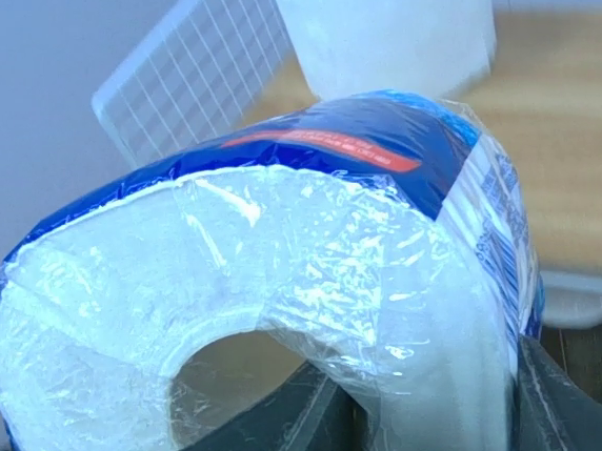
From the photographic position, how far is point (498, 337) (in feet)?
0.34

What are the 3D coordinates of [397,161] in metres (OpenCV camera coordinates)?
(0.016, -0.011, 0.113)

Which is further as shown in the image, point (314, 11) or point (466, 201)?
point (314, 11)

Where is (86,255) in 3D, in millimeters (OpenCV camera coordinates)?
(-33, 5, 116)

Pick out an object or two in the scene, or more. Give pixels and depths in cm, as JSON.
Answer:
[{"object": "crinkly blue-wrapped roll", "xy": [284, 232], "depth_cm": 10.7}]

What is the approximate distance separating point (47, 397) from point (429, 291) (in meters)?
0.07

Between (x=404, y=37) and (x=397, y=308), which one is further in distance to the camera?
(x=404, y=37)

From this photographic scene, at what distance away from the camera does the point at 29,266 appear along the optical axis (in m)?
0.12

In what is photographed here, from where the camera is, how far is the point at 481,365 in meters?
0.10

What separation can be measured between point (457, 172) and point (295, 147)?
0.04 m

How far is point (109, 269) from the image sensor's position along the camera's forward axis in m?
0.12

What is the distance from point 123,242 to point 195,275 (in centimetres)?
1.2

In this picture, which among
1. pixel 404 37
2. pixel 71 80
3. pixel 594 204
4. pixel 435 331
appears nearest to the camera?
pixel 435 331

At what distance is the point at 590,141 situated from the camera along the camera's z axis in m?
0.29

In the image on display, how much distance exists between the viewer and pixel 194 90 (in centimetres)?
36.2

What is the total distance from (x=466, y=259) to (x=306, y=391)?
33mm

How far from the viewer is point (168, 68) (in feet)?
1.14

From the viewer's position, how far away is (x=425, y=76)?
0.34m
